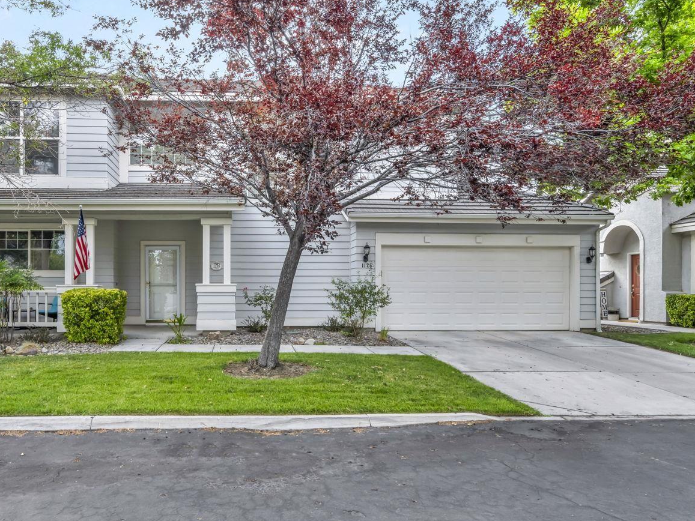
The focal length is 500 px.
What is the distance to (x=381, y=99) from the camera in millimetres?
6117

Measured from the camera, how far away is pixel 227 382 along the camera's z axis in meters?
6.40

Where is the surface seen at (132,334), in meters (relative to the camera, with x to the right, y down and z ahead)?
(-4.84, 1.67, 10.48)

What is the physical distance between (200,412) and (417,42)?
18.4 feet

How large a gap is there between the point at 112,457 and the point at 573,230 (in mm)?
12528

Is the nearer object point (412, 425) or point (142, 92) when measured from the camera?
point (412, 425)

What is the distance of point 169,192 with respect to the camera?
11302 millimetres

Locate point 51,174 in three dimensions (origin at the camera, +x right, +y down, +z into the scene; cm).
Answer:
(-726, -212, 1131)

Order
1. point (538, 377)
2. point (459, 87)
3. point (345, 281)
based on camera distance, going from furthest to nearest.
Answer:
point (345, 281)
point (538, 377)
point (459, 87)

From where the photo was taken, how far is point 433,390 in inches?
262

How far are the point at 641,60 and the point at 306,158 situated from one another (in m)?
5.96

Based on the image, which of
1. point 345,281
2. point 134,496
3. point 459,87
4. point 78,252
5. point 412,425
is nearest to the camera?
point 134,496

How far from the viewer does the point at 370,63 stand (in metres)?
7.43

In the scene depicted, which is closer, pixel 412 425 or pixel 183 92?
pixel 412 425

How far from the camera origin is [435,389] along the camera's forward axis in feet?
22.1

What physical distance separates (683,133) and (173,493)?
24.4ft

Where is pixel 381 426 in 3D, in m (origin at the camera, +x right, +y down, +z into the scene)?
(0.31, 1.74, 5.28)

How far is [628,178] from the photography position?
8370 millimetres

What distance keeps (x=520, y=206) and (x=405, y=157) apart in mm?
1621

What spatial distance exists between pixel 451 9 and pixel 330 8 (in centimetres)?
165

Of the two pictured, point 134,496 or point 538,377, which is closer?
point 134,496

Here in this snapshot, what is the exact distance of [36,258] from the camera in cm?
1123

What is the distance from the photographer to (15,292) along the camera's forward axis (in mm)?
8985
